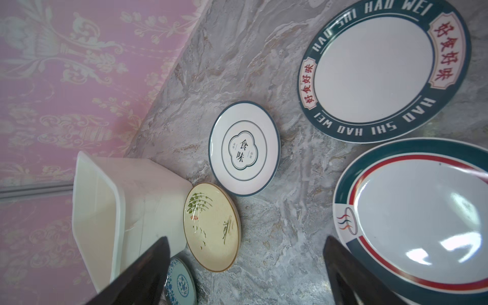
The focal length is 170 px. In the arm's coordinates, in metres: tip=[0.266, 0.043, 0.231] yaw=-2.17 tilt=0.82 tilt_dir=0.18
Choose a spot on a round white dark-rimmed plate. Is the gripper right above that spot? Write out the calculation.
Round white dark-rimmed plate: pixel (374, 71)
Where the gripper would land: (327, 192)
Offset right in the picture ≈ 0.067 m
Offset up in the picture ≈ 0.161 m
Picture right, in the arm's axes = (cos(yaw), sin(yaw)) = (cos(-2.17), sin(-2.17)) = (-0.564, -0.826)
Picture up, in the arm's axes = (-sin(yaw), cos(yaw)) = (0.826, -0.564)
Move = offset right × picture right + offset up × picture up = 0.067 × (-0.564, -0.826) + 0.161 × (0.826, -0.564) = (0.095, -0.146) m
New position = tip + move = (0.266, 0.043) + (0.095, -0.146) = (0.361, -0.103) m
Distance to move = √(0.095² + (-0.146)²) = 0.174 m
Lined up (within 0.02 m)? 0.174 ≥ 0.02, so no
